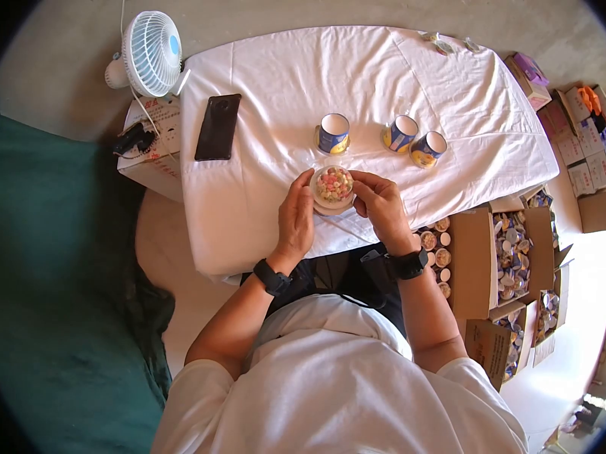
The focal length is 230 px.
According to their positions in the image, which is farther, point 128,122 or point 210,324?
point 128,122

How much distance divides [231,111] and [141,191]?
2.665 ft

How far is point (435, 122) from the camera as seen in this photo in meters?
0.442

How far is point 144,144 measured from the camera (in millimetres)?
491

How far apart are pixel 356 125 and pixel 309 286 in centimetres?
35.1

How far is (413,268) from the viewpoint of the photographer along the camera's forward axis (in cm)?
29.5

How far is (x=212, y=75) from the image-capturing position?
1.484 ft

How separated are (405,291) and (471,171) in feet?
1.117

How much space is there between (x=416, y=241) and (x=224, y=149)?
1.208ft

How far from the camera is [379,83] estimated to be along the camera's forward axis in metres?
0.453

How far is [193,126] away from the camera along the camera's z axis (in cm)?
42.6

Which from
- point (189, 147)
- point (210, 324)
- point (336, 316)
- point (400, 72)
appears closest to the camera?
point (210, 324)

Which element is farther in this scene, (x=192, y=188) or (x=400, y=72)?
(x=400, y=72)

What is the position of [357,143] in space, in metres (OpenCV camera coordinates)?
(0.105, -0.164, 0.425)

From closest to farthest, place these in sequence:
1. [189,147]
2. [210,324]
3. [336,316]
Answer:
1. [210,324]
2. [336,316]
3. [189,147]

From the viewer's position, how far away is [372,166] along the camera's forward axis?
16.51 inches

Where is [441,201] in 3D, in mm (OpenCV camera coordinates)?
(276, -52, 405)

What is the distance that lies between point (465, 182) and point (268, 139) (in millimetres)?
431

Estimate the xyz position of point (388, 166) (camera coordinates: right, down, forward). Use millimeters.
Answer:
(166, -119, 420)

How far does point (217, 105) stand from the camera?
42.5 centimetres

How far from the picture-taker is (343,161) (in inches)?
16.17

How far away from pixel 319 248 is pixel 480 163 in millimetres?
446

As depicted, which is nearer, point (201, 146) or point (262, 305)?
point (262, 305)
